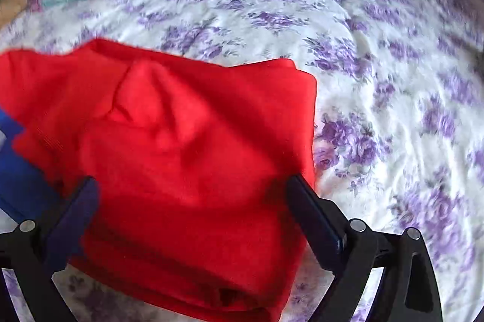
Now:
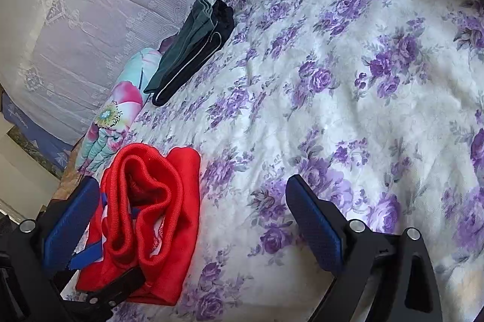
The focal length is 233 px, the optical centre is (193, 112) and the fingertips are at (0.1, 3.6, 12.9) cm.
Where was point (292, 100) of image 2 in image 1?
[423, 120]
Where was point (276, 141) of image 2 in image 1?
[413, 150]
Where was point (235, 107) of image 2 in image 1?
[352, 68]
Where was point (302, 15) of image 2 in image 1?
[421, 48]
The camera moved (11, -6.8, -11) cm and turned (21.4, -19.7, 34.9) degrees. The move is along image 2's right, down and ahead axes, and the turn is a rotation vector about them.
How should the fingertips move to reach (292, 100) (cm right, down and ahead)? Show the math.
Same point in image 1: (423, 120)
Lens distortion: too large to triangulate
Estimated depth ≈ 17.0 cm
Right of the camera ≈ 7.7 cm
Down from the camera ≈ -1.0 cm
Offset = (right, down, depth) - fingertips = (7.7, -1.0, 17.0) - (0.1, 3.6, 12.9) = (7.6, -4.6, 4.1) cm
Between the fingers? no
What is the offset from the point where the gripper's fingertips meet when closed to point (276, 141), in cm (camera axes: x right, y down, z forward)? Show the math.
Same point in image 1: (413, 150)
Lens distortion: too large to triangulate
Estimated depth ≈ 15.8 cm
Right of the camera ≈ 5.9 cm
Down from the camera ≈ 2.1 cm
Offset = (right, down, depth) - fingertips = (5.9, 2.1, 15.8) - (0.1, 3.6, 12.9) = (5.8, -1.5, 2.9) cm
Between the fingers? no
